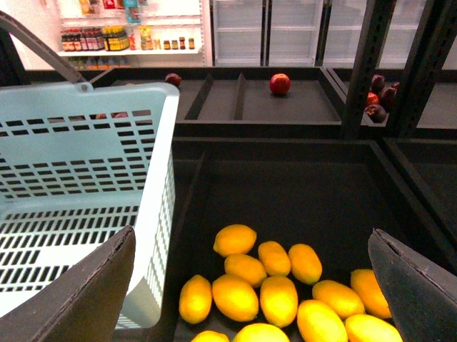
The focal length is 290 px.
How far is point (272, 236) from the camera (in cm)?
64.2
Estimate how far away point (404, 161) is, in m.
0.771
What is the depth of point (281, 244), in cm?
61.9
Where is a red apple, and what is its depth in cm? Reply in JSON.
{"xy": [280, 83], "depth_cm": 136.7}
